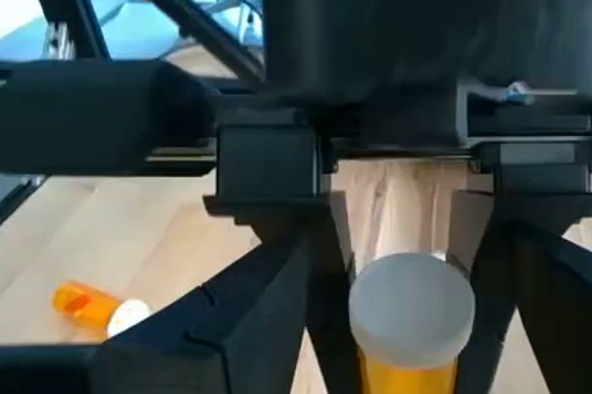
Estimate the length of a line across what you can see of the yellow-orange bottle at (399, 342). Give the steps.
Actual size ≈ 2.2 cm
Edges: (357, 342), (466, 342)
Apparent size = 466 - 357 = 109 px
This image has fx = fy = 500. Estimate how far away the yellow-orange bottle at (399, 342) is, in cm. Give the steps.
Depth = focal length × actual size / apparent size = 500 × 2.2 / 109 = 10.1 cm
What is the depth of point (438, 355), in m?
0.10
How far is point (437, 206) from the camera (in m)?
0.42
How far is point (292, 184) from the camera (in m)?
0.11
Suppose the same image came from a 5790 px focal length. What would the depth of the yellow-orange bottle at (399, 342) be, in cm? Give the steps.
Depth = focal length × actual size / apparent size = 5790 × 2.2 / 109 = 116.9 cm
